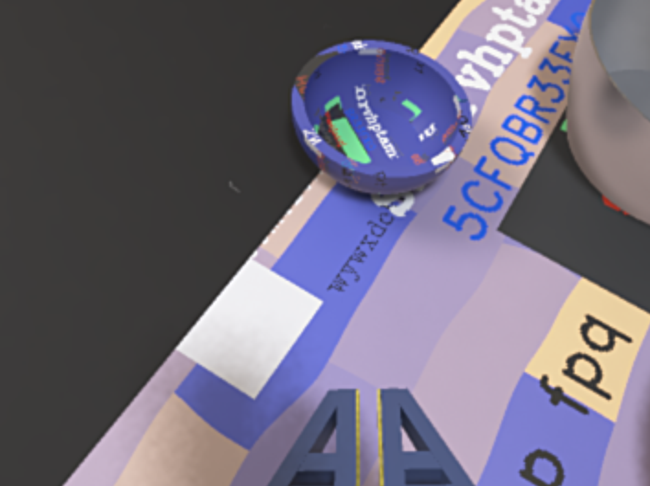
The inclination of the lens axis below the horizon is 58 degrees.
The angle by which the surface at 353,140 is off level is 0 degrees.
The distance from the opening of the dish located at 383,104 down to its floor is 2.2 centimeters.
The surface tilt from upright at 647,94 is 90 degrees.
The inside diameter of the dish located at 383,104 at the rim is 5.6 centimeters.
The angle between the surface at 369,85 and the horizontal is 58 degrees.
